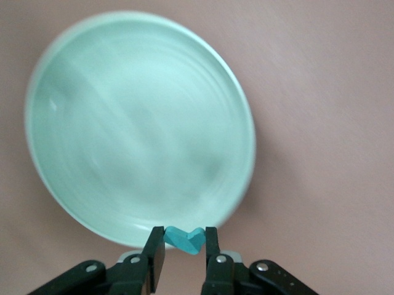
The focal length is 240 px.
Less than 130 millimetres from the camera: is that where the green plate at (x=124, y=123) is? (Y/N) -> N.
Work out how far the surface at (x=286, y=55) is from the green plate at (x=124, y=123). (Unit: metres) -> Approx. 0.150 metres.
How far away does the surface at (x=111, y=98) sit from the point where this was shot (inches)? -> Approx. 8.4 inches.
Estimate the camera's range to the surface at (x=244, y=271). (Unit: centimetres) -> Approx. 11.4 centimetres.
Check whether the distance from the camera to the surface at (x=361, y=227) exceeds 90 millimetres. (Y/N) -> Y.
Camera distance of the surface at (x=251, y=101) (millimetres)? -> Approx. 201 millimetres.
